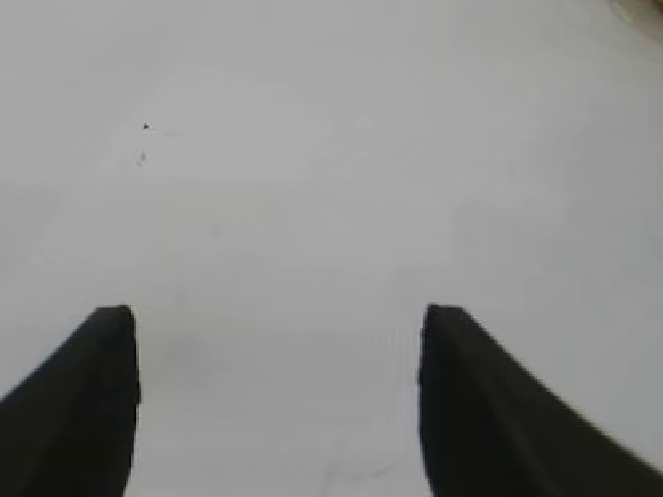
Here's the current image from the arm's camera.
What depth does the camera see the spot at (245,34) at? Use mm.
478mm

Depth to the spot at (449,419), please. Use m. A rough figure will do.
0.11m

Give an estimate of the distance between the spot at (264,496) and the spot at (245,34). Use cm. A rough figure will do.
26cm

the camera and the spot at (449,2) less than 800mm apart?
yes

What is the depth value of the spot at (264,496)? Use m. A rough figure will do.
0.34m

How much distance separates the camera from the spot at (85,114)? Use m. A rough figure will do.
0.45m

